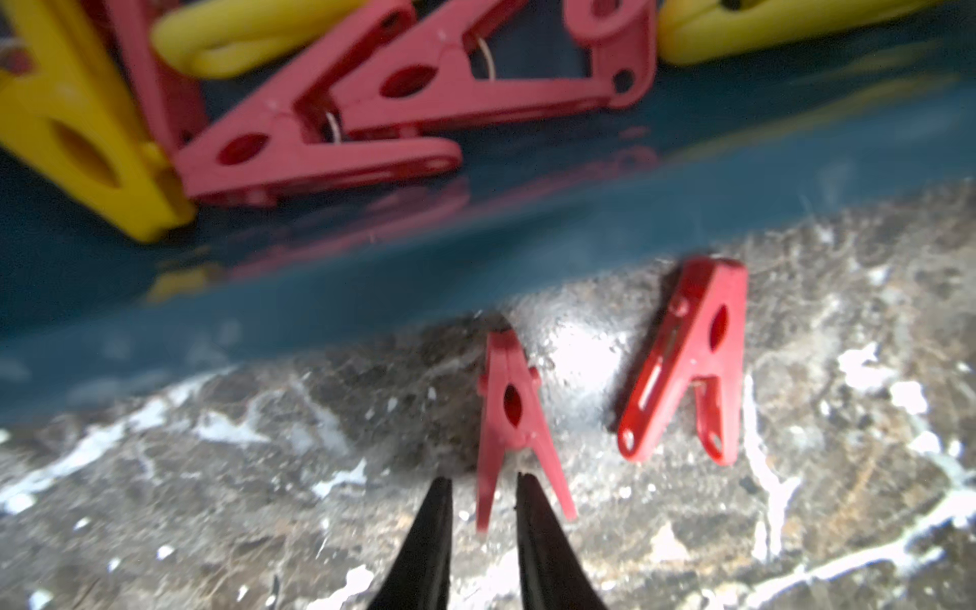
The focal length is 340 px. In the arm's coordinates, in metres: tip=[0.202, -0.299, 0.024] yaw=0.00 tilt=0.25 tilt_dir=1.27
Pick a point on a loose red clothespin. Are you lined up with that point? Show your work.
Loose red clothespin: at (510, 422)
Where the gripper would land: (479, 489)
Gap right in the image ~ 0.008 m
Gap up in the image ~ 0.021 m
Image right, in the arm's axes = (cos(yaw), sin(yaw)) = (cos(0.00), sin(0.00)) = (1.000, 0.000)
Image up, in the arm's axes = (-sin(yaw), cos(yaw)) = (0.000, 1.000)
Move = gap right * image right + gap up * image up = 0.008 * (1.000, 0.000) + 0.021 * (0.000, 1.000) = (0.008, 0.021) m
Target = tip + move = (0.202, -0.299) + (0.008, 0.021) = (0.210, -0.278) m
Length of the move = sqrt(0.008**2 + 0.021**2) = 0.022 m
Lined up (within 0.02 m)? 0.022 >= 0.02, so no
